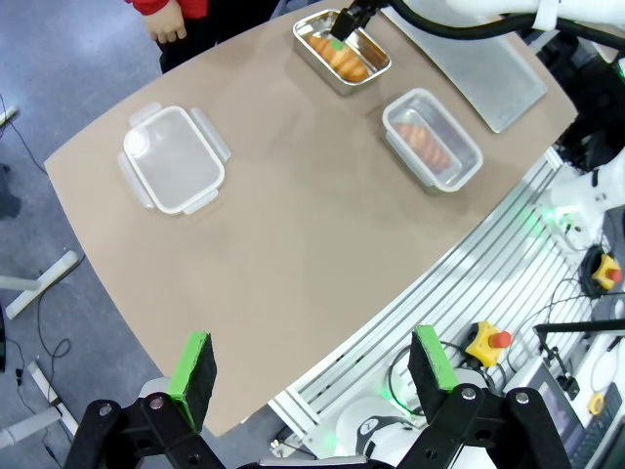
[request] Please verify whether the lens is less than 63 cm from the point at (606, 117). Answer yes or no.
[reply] No
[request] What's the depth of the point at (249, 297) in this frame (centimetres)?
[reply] Looks like 55.3 cm.
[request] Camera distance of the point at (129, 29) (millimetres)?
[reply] Estimated at 1537 mm.
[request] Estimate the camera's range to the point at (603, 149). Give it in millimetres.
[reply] About 1460 mm from the camera.
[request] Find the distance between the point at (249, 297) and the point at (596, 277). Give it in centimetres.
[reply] Best guess: 97.4 cm.
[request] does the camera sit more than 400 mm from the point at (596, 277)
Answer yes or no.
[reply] Yes
